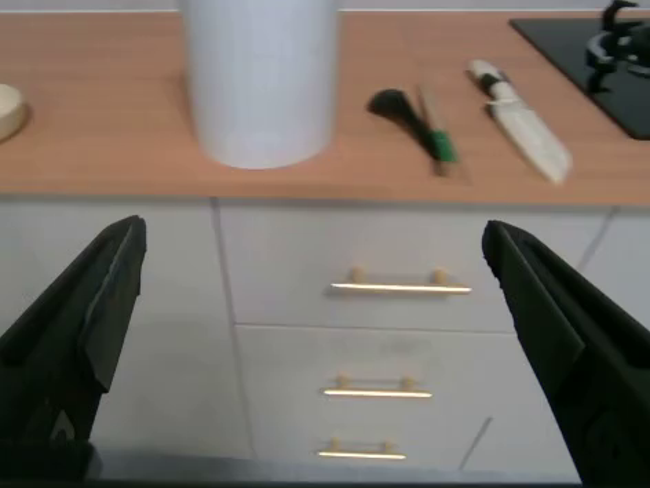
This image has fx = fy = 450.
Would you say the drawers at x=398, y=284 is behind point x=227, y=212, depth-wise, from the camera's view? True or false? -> true
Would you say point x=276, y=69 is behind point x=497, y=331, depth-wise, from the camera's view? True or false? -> false
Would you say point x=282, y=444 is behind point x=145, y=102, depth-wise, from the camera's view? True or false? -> true
